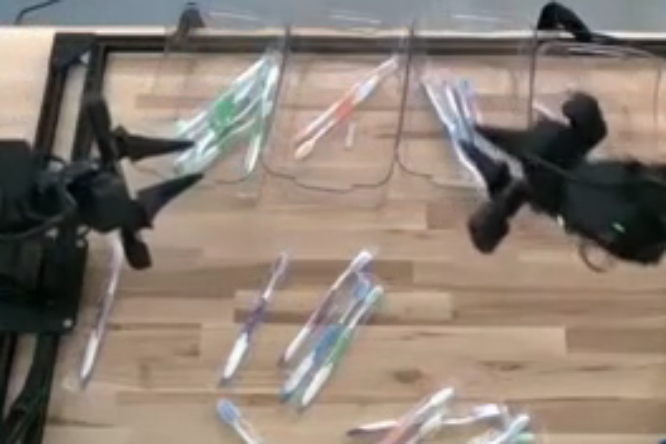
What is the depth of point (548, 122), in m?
0.73
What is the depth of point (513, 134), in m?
0.81
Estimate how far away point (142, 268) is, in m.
0.82
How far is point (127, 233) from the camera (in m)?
0.83
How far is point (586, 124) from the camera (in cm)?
78.8
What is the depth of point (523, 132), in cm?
80.6
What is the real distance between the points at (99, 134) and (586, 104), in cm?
47.3
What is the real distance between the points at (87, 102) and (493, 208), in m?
0.40
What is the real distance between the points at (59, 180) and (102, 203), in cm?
6.8
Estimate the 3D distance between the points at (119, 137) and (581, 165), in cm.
44.8
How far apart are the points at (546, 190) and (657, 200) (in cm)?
9.4
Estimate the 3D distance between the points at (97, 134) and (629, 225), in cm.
49.6
